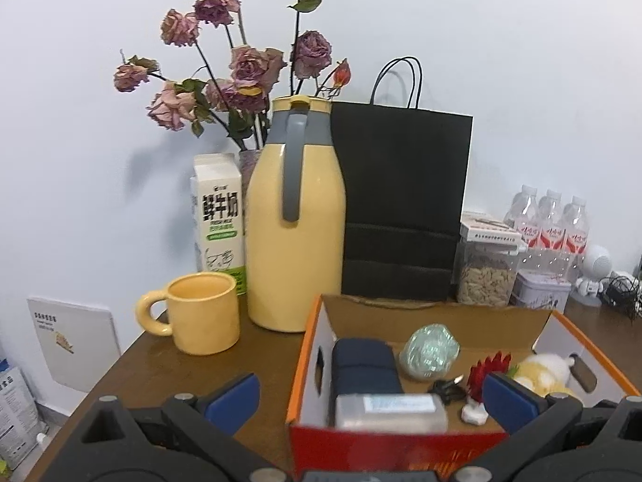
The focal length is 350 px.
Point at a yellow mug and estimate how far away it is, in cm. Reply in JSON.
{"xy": [203, 302], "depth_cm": 37.4}
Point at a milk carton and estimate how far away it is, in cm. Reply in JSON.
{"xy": [215, 185], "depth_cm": 48.0}
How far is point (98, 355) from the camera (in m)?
0.787
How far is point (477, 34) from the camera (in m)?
0.534
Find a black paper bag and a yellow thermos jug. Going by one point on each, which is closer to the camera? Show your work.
Black paper bag: pixel (403, 159), depth ≈ 53.5 cm
Yellow thermos jug: pixel (297, 189), depth ≈ 37.6 cm
Depths: 37.6 < 53.5
Closer: yellow thermos jug
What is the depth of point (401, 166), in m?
0.539
